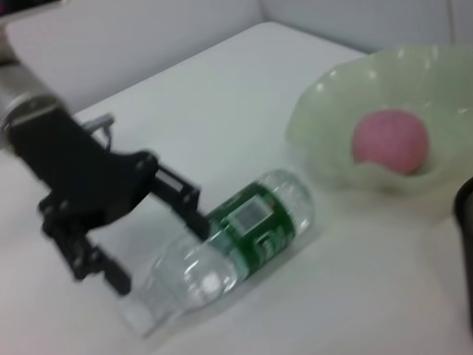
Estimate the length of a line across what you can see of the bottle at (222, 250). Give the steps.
Actual span ~ 17.4 cm
Edges: (129, 324), (304, 186)
Apparent span = sqrt((304 - 129)**2 + (324 - 186)**2) = 223 px
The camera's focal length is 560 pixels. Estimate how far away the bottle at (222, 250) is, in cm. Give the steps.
Depth = focal length * actual span / apparent span = 560 * 17.4 / 223 = 43.7 cm
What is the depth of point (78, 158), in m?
0.379
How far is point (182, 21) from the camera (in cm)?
88.7
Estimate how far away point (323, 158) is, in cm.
50.9
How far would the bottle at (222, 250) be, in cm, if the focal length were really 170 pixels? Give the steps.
Depth = focal length * actual span / apparent span = 170 * 17.4 / 223 = 13.3 cm
